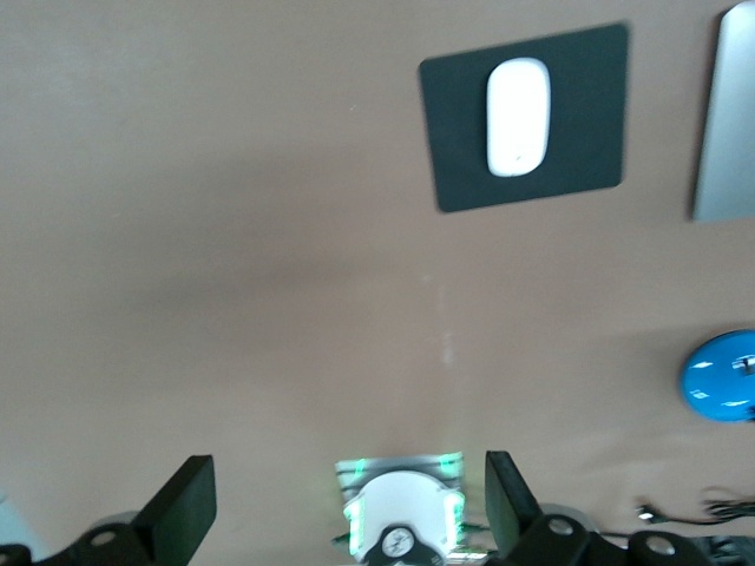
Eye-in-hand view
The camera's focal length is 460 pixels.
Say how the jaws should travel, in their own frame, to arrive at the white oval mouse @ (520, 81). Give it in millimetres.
right: 148 millimeters, up: 240 millimeters and forward: 307 millimeters
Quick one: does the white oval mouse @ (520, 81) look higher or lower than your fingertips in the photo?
higher
